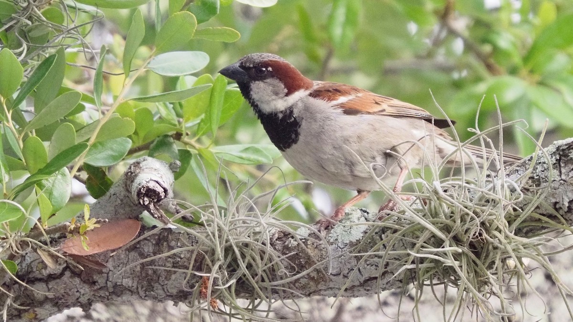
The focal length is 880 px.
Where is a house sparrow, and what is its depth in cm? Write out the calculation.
Pixel: (343, 129)
Opposite edges: (218, 71), (514, 161)
Apparent size = √((514 − 218)² + (161 − 71)²) = 309 px
Real size ≈ 16.4 cm
Distance = focal length × real size / apparent size = 880 × 16.4 / 309 = 46.7 cm
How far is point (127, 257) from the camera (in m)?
0.365
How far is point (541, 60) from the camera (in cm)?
53.2
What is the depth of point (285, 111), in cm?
47.2
